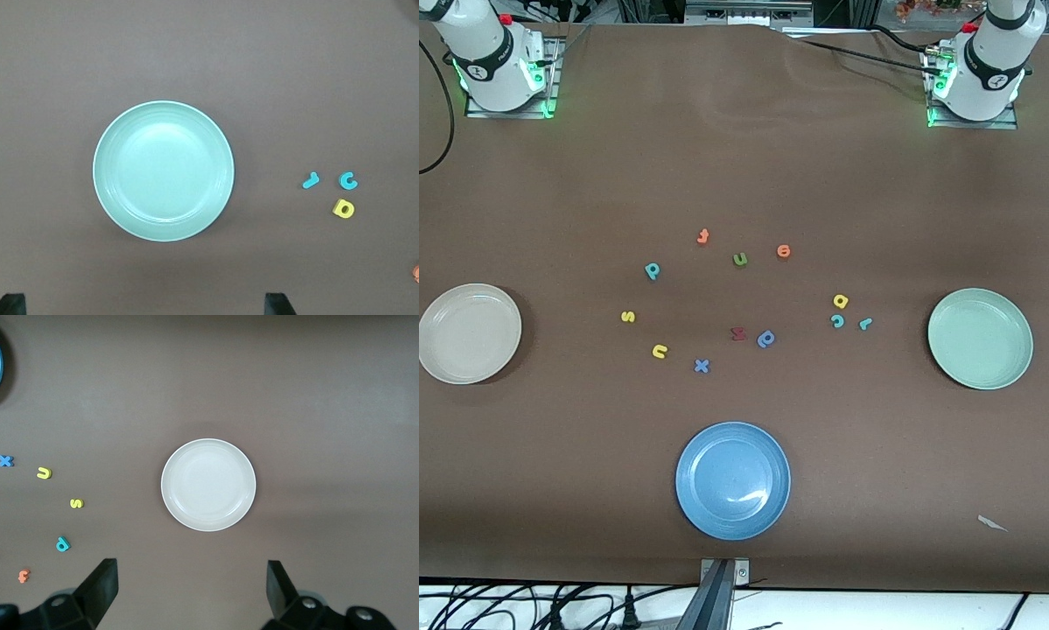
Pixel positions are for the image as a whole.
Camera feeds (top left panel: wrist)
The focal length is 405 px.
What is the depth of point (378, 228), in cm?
58.2
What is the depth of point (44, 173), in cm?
59.4
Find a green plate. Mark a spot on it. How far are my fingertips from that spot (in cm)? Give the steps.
Where the fingertips would meet: pixel (146, 302), depth: about 16.4 cm
Green plate: pixel (164, 172), depth: about 58.2 cm
Ahead = object depth - fingertip depth = 58.2 - 16.4 = 41.8 cm
Right of the fingertips: about -0.1 cm
Down from the fingertips: about -2.9 cm
Straight-line distance = sqrt(ahead^2 + right^2 + down^2) = sqrt(41.8^2 + (-0.1)^2 + (-2.9)^2) = 41.9 cm
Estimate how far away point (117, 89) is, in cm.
58.3
